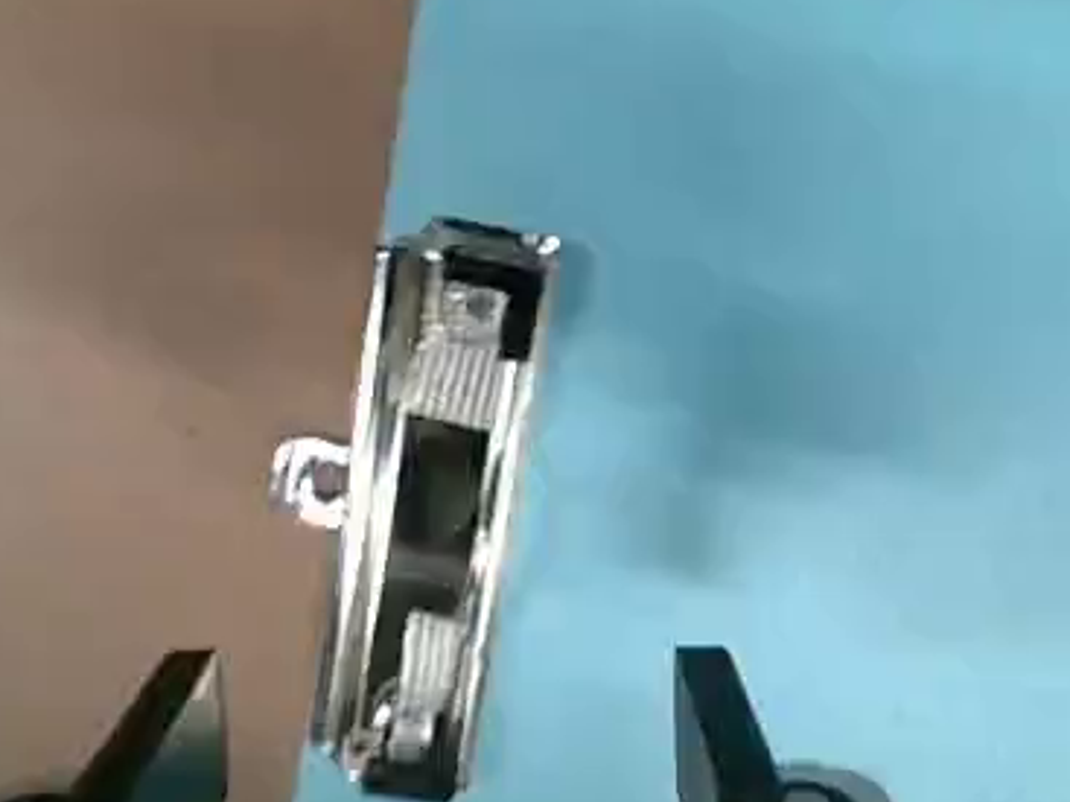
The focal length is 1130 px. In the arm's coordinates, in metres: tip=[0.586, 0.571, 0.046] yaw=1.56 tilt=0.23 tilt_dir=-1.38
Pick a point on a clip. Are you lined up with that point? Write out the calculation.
Clip: pixel (430, 508)
Where the gripper would land: (497, 606)
Offset right in the image ≈ -0.009 m
Offset up in the image ≈ 0.017 m
Image right, in the arm's axes = (cos(yaw), sin(yaw)) = (cos(1.56), sin(1.56)) = (0.011, 1.000)
Image up, in the arm's axes = (-sin(yaw), cos(yaw)) = (-1.000, 0.011)
Move = offset right * image right + offset up * image up = -0.009 * (0.011, 1.000) + 0.017 * (-1.000, 0.011) = (-0.017, -0.009) m
Goal = tip + move = (0.586, 0.571) + (-0.017, -0.009) = (0.569, 0.562) m
Length of the move = sqrt((-0.017)^2 + (-0.009)^2) = 0.019 m
Lined up (within 0.02 m)? 0.019 < 0.02, so yes
